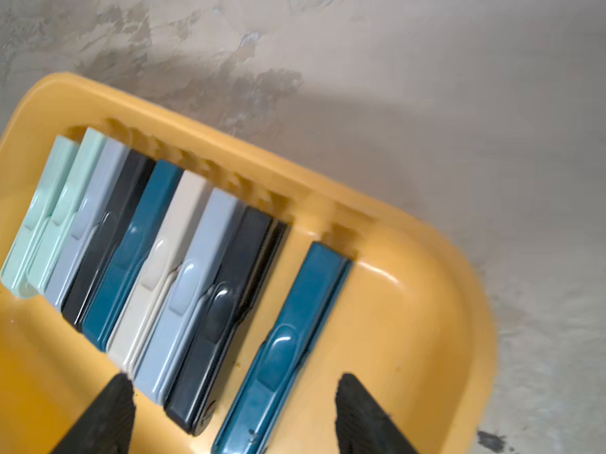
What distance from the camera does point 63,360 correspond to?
0.903 feet

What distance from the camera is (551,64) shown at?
0.231m

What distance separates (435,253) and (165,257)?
163 millimetres

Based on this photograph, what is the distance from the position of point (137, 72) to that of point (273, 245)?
0.223 meters

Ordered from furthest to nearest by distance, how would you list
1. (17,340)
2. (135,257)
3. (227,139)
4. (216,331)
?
(17,340), (135,257), (216,331), (227,139)

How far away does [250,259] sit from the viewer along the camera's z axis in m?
0.213

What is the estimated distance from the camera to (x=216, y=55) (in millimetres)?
288

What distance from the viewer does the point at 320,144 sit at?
0.256m

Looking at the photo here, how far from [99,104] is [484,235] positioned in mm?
274

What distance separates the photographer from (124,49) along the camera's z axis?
1.039ft

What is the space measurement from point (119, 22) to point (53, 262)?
0.243 meters

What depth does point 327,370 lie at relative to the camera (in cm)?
23.2

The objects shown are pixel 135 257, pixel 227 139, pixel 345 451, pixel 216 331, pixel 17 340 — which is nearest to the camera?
pixel 345 451

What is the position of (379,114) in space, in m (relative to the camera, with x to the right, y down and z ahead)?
(0.050, -0.073, 0.249)

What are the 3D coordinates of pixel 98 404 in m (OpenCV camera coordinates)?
(-0.048, 0.039, 0.075)

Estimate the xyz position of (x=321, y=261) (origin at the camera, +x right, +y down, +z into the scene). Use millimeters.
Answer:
(9, 19, 213)

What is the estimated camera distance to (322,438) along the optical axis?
22.7 centimetres

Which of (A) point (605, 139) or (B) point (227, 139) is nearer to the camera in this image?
(B) point (227, 139)

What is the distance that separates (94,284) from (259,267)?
0.434 feet

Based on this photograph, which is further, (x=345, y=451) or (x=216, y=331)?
(x=216, y=331)

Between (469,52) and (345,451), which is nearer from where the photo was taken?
(345,451)

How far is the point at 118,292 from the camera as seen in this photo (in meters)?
0.232

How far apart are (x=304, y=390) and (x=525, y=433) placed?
11.4 centimetres
